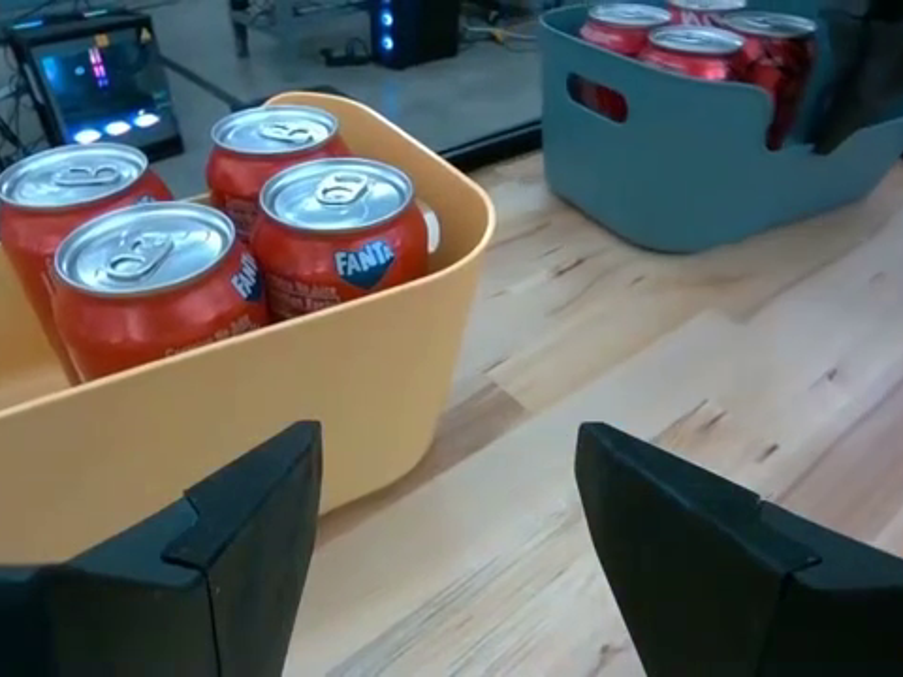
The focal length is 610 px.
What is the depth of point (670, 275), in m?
0.399
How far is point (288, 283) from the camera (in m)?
0.229
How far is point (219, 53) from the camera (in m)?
3.904
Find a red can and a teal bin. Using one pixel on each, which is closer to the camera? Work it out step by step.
Red can: at (341, 226), depth ≈ 22.0 cm
Teal bin: at (672, 175), depth ≈ 38.7 cm
Compare the depths: 22.0 < 38.7
Answer: red can
